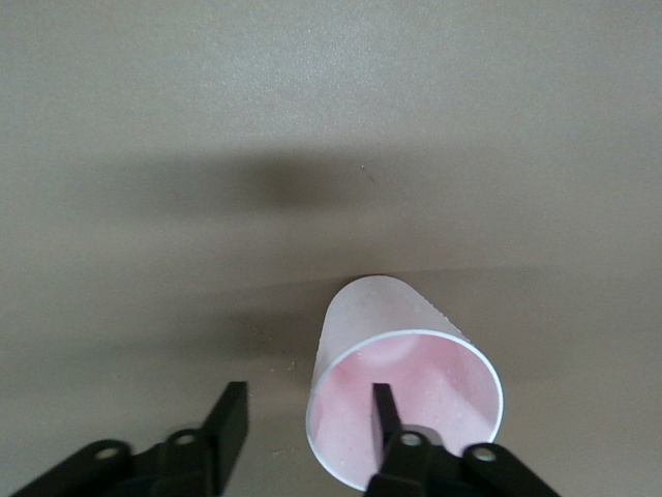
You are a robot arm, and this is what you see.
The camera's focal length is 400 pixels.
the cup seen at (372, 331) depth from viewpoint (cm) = 14.8
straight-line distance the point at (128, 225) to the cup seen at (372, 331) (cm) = 14.0
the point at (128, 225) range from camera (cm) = 20.5
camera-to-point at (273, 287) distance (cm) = 22.1
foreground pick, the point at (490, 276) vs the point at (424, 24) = point at (424, 24)
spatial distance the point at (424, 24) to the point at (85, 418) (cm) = 28.7
